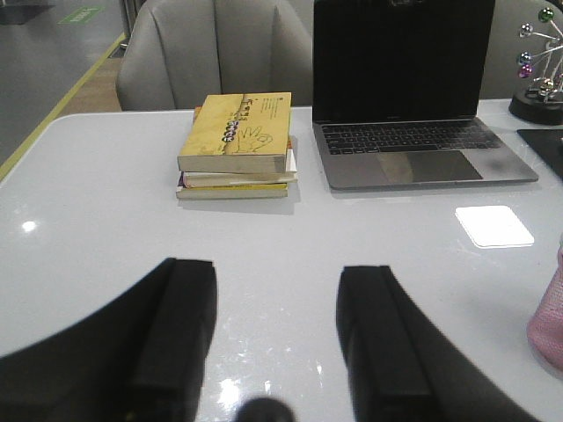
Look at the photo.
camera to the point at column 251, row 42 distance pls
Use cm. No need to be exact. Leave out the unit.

105

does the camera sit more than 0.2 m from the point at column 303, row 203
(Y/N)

Y

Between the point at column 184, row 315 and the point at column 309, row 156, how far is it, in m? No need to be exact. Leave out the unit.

0.61

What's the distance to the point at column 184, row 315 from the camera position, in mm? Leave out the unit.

90

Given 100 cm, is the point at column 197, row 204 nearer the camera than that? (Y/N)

Y

